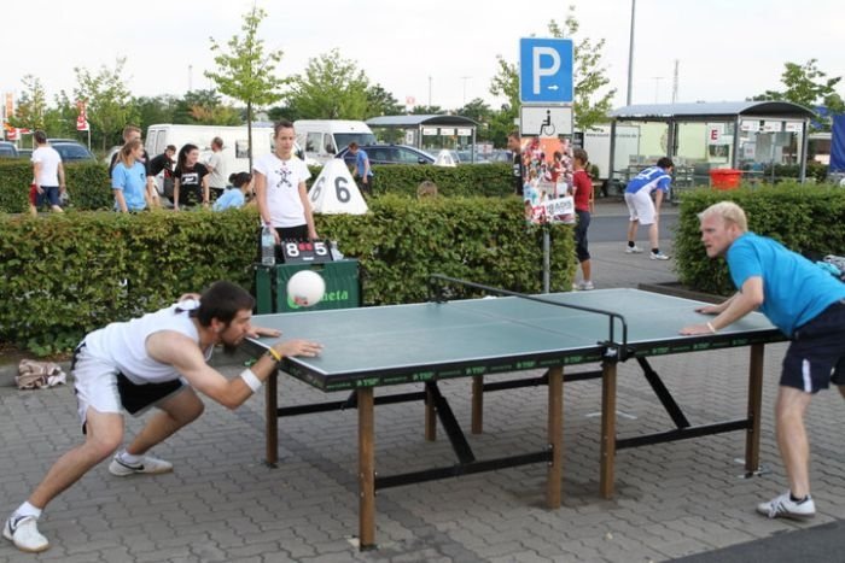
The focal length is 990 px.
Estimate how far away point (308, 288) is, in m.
6.102
